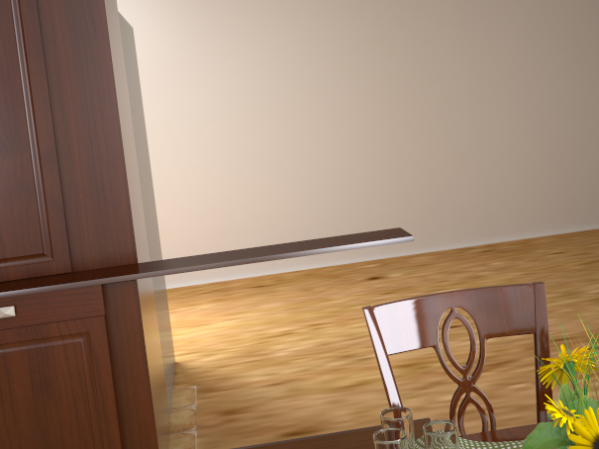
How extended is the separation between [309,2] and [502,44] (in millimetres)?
1502

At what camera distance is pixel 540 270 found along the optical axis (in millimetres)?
5720

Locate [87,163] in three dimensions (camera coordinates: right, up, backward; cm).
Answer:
(-74, 21, -303)

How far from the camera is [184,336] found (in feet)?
16.9

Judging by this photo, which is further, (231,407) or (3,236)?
(231,407)

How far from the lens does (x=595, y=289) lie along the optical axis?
513cm

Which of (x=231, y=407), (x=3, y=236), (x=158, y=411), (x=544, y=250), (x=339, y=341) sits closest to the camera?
(x=3, y=236)

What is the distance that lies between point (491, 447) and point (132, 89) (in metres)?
2.80

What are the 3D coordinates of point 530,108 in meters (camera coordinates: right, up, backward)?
(1.75, 0.89, -6.65)

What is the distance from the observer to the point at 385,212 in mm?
6628

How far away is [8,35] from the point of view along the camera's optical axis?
292cm

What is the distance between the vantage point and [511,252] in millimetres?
6329

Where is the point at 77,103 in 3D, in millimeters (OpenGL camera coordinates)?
(-772, 420, -2999)

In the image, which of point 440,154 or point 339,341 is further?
point 440,154

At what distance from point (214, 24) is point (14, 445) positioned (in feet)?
13.1

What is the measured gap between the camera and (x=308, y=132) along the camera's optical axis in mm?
6475

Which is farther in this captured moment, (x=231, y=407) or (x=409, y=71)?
(x=409, y=71)

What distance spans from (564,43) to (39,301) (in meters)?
4.97

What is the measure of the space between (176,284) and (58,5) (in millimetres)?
3772

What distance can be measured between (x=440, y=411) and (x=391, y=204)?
10.3 ft

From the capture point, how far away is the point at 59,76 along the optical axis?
2.98 metres

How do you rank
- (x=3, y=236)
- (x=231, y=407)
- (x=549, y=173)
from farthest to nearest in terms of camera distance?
(x=549, y=173), (x=231, y=407), (x=3, y=236)

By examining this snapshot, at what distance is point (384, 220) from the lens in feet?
21.8
